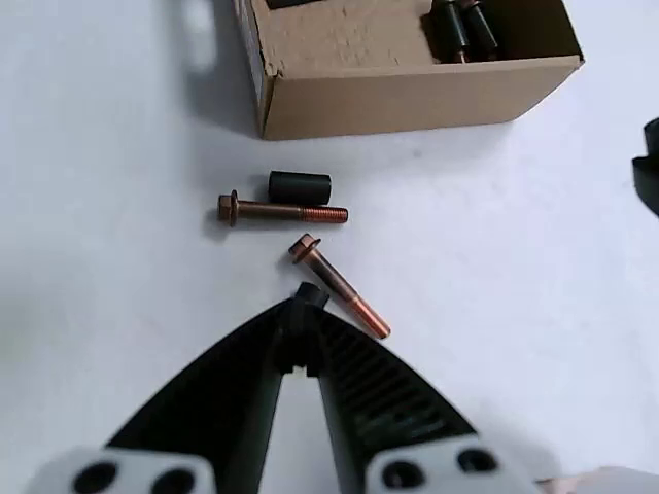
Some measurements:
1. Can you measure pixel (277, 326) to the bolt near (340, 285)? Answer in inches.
Best guess: 5.4 inches.
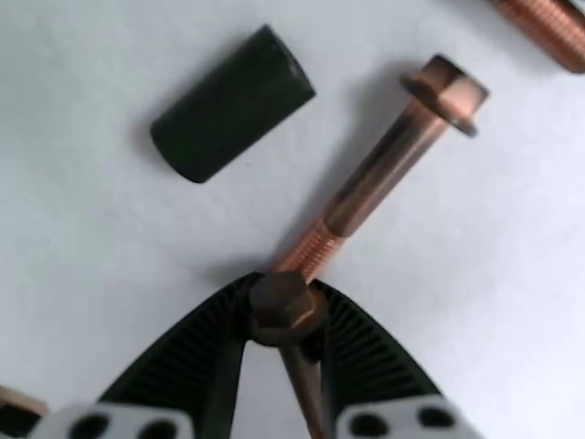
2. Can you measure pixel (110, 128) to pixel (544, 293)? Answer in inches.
Best guess: 5.0 inches.
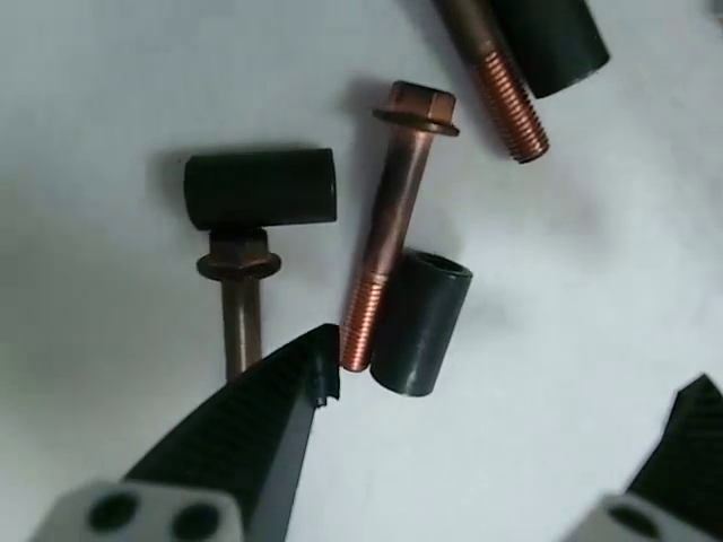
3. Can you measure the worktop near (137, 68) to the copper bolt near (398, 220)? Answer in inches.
Best guess: 2.9 inches.
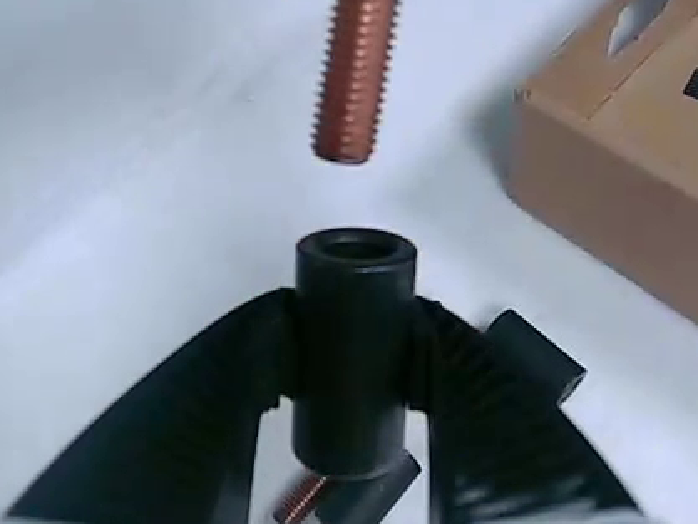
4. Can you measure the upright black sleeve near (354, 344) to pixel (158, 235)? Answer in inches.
Best guess: 8.5 inches.
